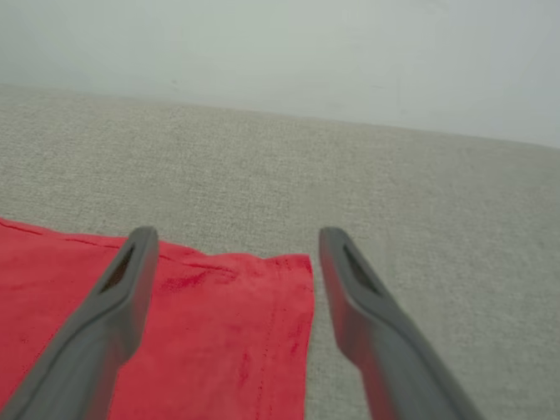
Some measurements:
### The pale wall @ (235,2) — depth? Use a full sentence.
From the lens, the pale wall @ (235,2) is about 451 mm away.

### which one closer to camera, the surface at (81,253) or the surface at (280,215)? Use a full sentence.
Measured from the camera, the closer of the surface at (81,253) and the surface at (280,215) is the surface at (81,253).

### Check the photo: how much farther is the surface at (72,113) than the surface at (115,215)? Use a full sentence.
Subtracting the depth of the surface at (115,215) from that of the surface at (72,113) gives 95 mm.

